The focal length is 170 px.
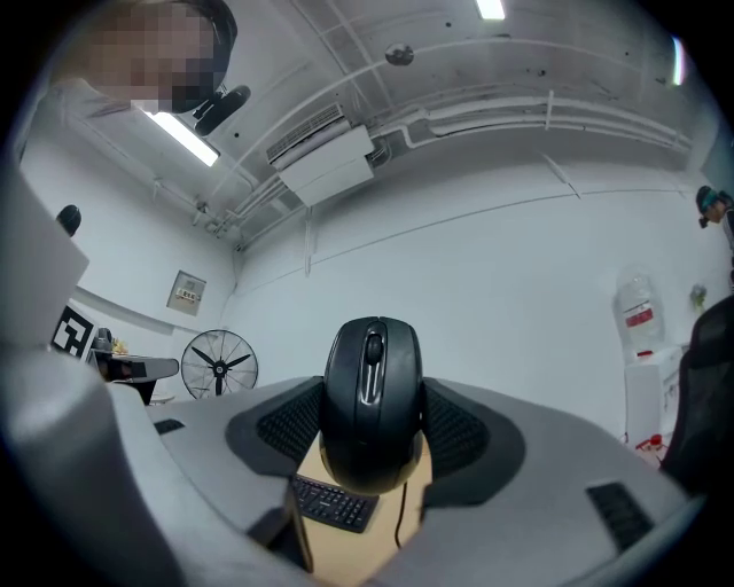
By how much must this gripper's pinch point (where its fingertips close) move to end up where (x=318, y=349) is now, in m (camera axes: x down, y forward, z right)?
(0.381, 1.180, -0.397)

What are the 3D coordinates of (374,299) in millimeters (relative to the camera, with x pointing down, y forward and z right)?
(44, 1234, 32)

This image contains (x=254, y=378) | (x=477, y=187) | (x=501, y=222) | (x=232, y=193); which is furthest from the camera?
(x=232, y=193)

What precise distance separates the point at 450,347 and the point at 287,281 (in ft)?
5.476

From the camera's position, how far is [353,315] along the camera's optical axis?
4.136 ft

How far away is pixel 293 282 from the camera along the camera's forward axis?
67.78 inches

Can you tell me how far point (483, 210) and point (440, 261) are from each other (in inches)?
22.59

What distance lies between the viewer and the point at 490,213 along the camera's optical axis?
108.1 cm

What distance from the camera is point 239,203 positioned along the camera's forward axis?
1.965 m

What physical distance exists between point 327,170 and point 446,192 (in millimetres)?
1133

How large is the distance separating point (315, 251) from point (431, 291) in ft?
4.120

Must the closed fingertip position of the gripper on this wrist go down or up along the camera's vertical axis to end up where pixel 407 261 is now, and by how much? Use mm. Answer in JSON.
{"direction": "up", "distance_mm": 285}

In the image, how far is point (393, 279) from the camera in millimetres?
1229

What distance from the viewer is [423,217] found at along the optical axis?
1324 mm

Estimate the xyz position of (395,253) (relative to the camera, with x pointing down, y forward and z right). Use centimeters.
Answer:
(-30.7, 130.7, 19.4)

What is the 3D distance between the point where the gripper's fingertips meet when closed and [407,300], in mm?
1049

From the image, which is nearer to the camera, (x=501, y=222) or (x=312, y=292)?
(x=501, y=222)

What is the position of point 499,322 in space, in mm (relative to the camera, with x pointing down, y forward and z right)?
(164, 836, 729)

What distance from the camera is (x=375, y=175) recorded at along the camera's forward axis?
1.848 metres

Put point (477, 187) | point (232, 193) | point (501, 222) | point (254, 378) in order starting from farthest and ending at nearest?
point (232, 193), point (254, 378), point (477, 187), point (501, 222)

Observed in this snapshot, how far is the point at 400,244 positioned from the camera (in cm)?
131.3

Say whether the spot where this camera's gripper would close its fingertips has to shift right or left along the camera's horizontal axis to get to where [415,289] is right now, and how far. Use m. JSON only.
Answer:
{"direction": "right", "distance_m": 0.312}

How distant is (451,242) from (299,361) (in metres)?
1.498

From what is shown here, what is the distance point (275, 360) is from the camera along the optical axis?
1.444m

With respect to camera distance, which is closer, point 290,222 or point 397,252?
point 397,252

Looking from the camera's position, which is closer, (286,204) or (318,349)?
(318,349)

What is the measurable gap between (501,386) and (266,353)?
1913mm
